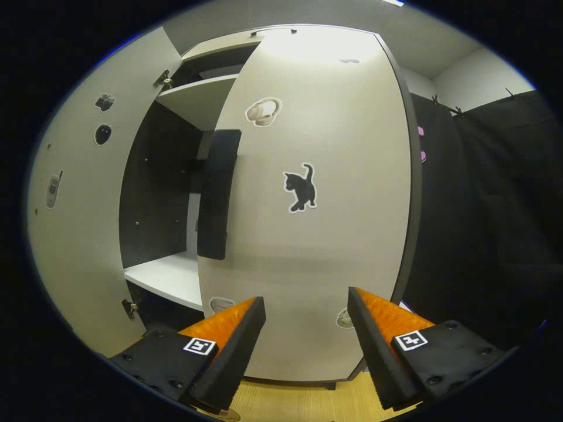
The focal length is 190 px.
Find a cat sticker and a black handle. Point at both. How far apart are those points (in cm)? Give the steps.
Cat sticker: pixel (298, 183), depth: about 21.0 cm
Black handle: pixel (225, 141), depth: about 16.7 cm
Gap in the image plane: about 8.6 cm
Depth gap = 21.0 - 16.7 = 4.3 cm
Straight-line distance = sqrt(gap in the image plane^2 + depth gap^2) = sqrt(8.6^2 + 4.3^2) = 9.6 cm
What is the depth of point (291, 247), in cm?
21.2
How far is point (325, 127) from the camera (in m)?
0.21
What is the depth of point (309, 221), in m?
0.21
